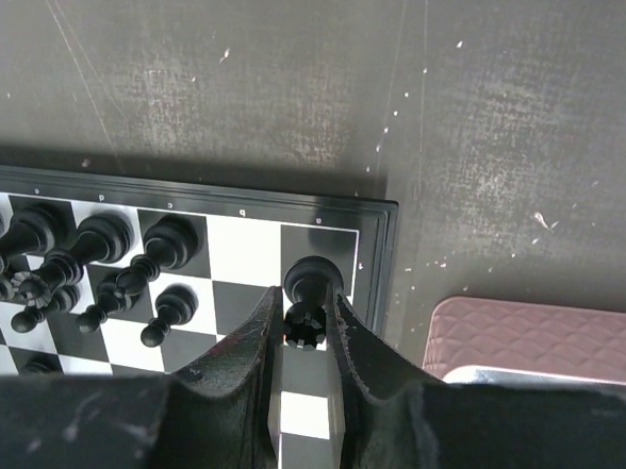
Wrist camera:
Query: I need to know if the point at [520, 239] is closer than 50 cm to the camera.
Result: Yes.
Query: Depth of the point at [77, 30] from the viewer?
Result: 19.0 cm.
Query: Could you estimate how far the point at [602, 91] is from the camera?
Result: 16.3 cm.
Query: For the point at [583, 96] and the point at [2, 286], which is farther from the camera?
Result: The point at [2, 286].
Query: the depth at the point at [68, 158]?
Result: 22.0 cm.
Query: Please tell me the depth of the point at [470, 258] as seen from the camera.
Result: 20.5 cm.
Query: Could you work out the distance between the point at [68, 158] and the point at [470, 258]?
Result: 21.3 cm.
